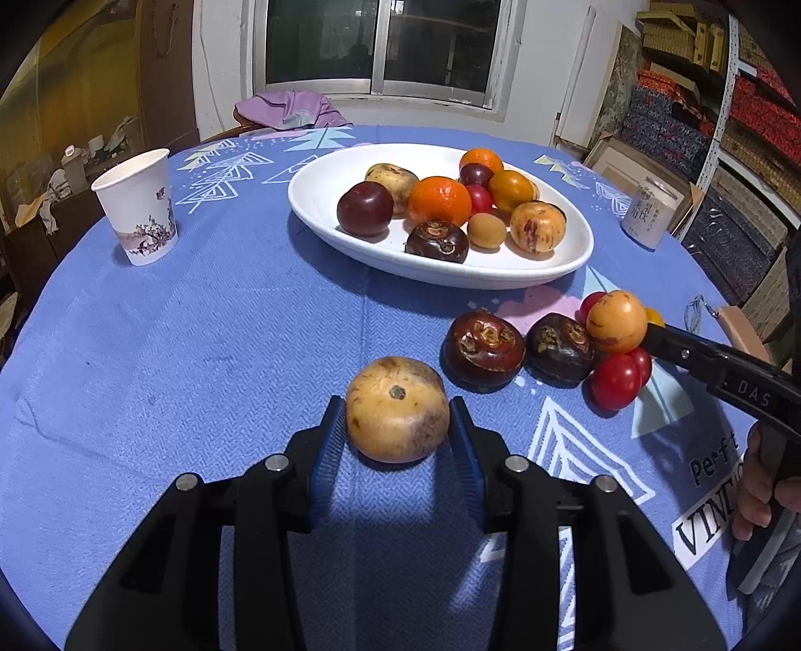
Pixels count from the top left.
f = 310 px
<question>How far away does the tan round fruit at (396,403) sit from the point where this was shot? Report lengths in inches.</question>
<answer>4 in</answer>
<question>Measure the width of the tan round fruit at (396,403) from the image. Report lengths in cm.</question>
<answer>4 cm</answer>
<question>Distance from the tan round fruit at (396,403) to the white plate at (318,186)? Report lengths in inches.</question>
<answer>8 in</answer>
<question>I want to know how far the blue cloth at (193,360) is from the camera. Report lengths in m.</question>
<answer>0.14 m</answer>
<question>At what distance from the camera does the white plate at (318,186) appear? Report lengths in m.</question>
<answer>0.24 m</answer>
